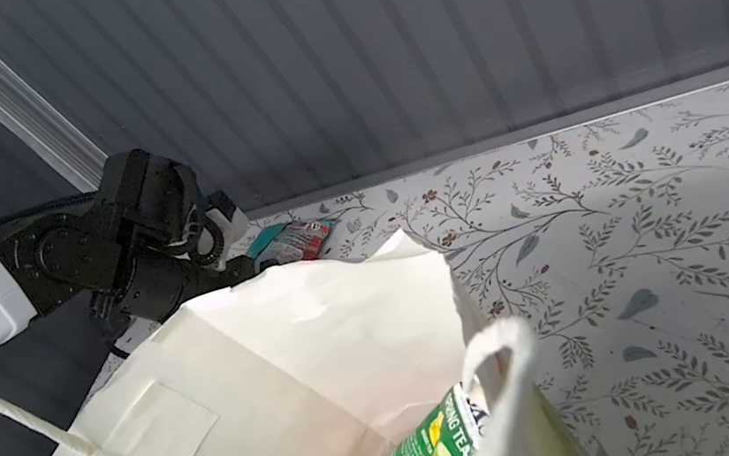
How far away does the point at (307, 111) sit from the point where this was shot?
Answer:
73.9 cm.
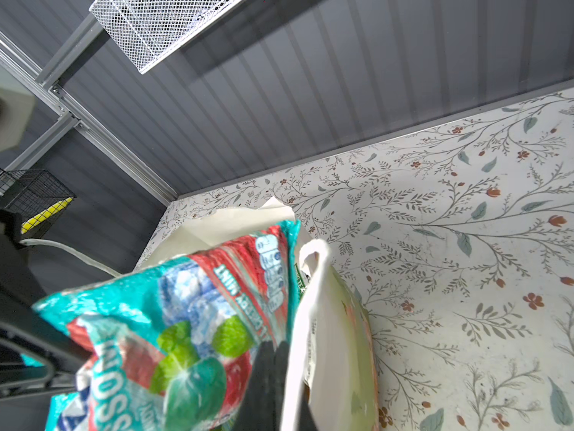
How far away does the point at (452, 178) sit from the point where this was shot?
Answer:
43.2 cm.
